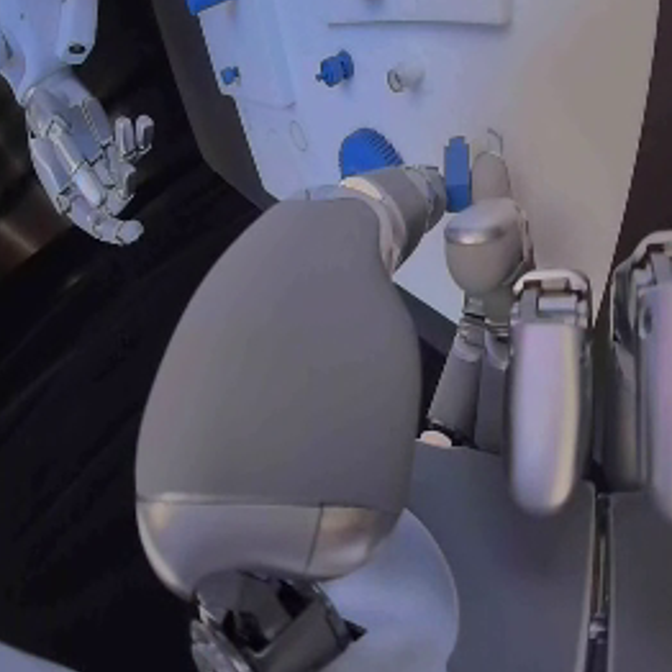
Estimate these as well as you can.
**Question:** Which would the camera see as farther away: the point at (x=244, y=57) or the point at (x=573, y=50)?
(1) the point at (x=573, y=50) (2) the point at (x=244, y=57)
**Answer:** (2)

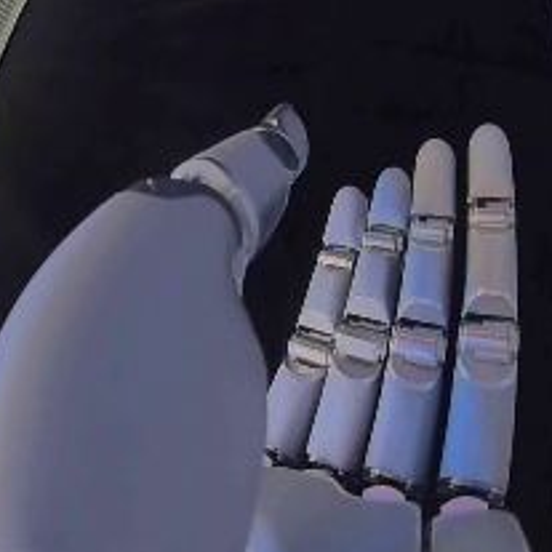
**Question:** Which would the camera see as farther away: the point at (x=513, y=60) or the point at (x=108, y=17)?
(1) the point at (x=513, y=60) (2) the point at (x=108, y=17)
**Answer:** (2)

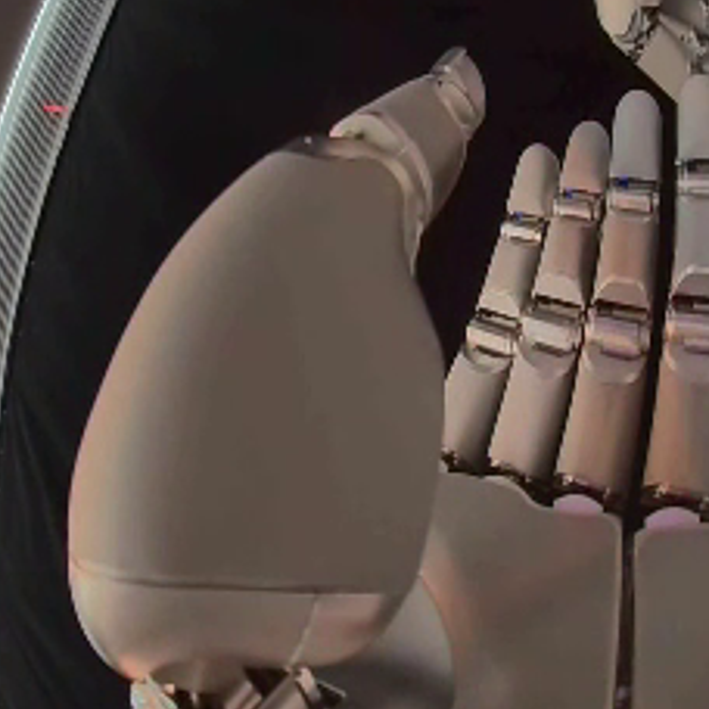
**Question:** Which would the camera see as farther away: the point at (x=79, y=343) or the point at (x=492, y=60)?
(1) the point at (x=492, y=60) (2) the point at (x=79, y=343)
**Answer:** (2)

